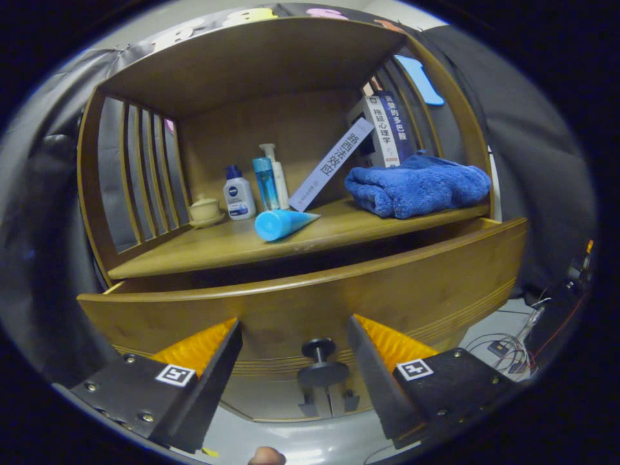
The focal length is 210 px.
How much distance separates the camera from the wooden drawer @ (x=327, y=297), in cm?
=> Roughly 14.3cm.
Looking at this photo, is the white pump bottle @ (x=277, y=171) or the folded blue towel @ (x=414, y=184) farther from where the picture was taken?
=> The white pump bottle.
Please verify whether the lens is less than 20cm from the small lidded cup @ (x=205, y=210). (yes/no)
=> No.
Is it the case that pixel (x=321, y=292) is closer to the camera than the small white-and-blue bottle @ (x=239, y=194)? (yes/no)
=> Yes.
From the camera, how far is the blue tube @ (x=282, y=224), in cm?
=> Roughly 20.5cm.
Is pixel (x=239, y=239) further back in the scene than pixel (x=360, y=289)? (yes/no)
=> Yes.
